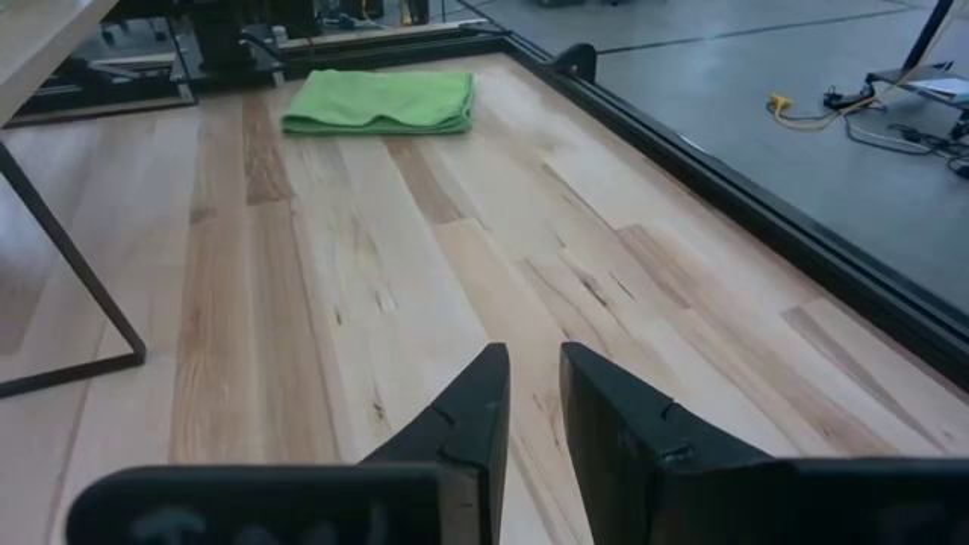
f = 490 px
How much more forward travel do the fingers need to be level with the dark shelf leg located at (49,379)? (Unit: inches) 5.4
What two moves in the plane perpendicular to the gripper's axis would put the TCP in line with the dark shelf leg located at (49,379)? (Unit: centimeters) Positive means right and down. -25.5, 9.5
